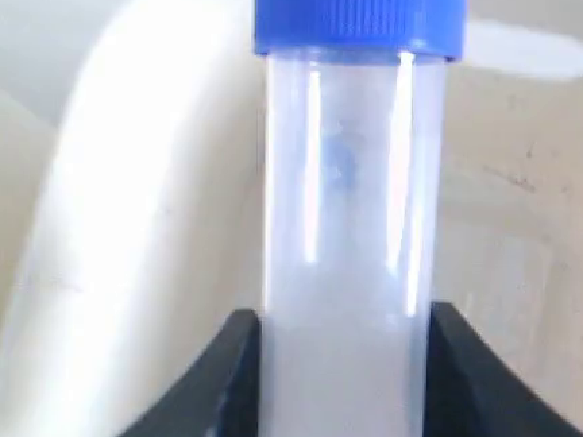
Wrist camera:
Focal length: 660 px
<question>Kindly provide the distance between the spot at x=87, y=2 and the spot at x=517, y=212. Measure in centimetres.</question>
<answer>23.0 centimetres.</answer>
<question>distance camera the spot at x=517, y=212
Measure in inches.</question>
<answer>11.0 inches.</answer>
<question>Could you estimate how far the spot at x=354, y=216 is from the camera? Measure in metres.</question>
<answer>0.093 metres.</answer>
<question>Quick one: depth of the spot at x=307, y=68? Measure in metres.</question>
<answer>0.091 metres.</answer>
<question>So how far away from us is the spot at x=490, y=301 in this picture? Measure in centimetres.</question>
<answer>28.1 centimetres.</answer>
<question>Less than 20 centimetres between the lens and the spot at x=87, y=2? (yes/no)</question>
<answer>No.</answer>
